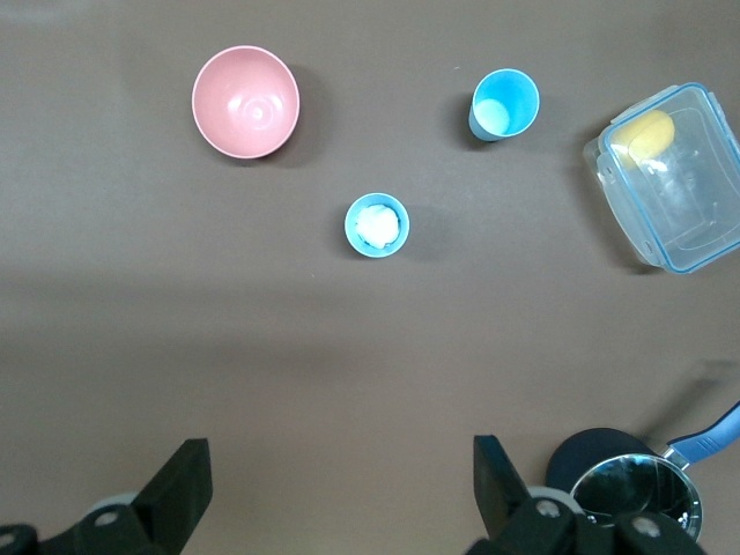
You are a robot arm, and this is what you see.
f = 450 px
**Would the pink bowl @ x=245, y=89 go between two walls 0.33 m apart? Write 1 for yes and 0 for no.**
1

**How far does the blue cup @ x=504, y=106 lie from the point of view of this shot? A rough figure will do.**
58 cm

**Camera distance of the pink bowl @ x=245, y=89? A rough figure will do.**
58 cm

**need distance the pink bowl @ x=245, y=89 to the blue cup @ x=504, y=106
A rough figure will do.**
34 cm

